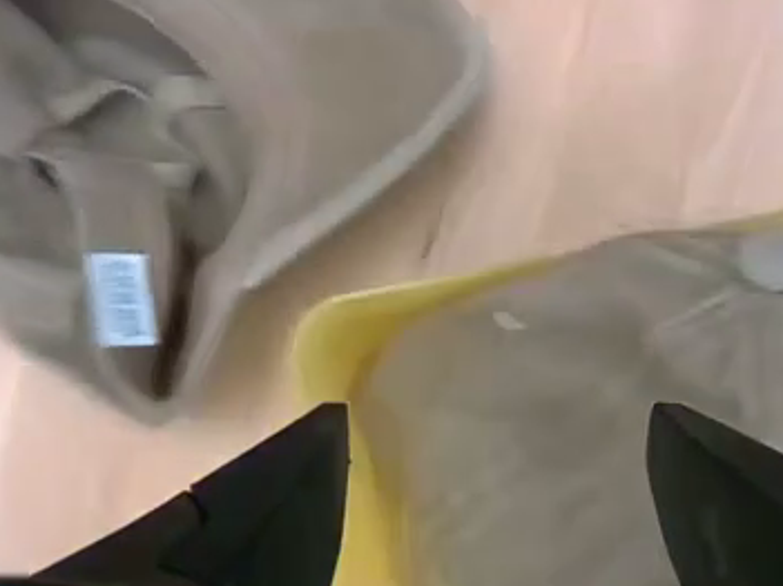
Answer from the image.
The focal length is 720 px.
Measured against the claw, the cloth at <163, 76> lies left.
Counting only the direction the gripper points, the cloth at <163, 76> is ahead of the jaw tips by 19.1 centimeters.
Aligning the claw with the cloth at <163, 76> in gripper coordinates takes 10.5 centimeters left and 4.5 centimeters up.
